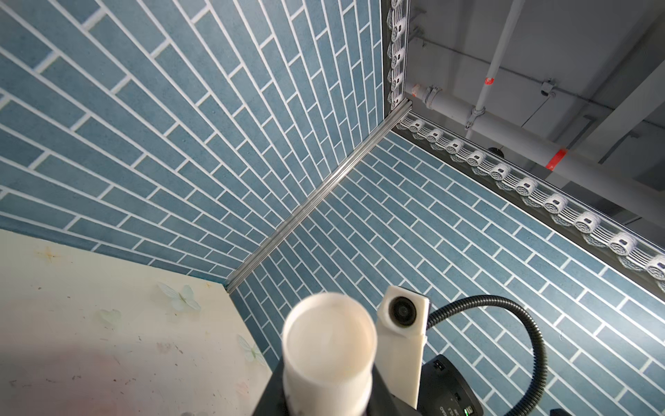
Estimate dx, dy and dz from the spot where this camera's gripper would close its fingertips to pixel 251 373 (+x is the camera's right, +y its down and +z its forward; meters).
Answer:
(-0.178, 0.289, 0.488)

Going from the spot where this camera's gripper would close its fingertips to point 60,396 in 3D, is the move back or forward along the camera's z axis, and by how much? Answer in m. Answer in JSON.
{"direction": "forward", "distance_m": 0.178}

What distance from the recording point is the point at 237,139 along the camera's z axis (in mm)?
538

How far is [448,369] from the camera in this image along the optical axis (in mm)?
214

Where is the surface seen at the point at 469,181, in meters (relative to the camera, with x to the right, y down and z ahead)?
(0.464, -0.135, 0.739)

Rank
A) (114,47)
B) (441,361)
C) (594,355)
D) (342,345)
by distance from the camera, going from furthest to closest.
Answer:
(594,355), (114,47), (441,361), (342,345)

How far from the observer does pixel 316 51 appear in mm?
534

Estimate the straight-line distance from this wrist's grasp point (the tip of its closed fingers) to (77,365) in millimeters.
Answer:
407

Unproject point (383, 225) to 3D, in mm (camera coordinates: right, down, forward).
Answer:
(199, -4, 769)

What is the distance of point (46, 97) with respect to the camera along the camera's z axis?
1.054ft

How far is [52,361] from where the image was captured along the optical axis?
290 millimetres

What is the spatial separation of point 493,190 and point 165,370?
0.914m

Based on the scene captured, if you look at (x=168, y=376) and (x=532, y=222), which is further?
(x=532, y=222)

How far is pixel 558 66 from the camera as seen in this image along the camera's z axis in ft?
6.803

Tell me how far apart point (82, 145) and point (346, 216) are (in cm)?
64.9

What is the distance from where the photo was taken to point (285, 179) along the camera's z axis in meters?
0.725

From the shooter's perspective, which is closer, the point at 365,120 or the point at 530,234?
the point at 530,234

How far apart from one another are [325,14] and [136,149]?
1.498 feet

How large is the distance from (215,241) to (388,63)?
72.0cm

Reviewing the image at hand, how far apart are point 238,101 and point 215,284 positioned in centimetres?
52.1

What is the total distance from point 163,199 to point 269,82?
33.2cm

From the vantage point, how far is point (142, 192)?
0.475 metres

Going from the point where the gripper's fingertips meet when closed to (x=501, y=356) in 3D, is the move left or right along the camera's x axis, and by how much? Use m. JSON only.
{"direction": "right", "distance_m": 0.444}

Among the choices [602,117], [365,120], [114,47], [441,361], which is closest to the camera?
[441,361]

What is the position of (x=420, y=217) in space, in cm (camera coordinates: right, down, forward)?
(31.0, -2.8, 74.4)

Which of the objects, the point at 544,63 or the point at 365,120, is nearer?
the point at 365,120

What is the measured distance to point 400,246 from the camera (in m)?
0.731
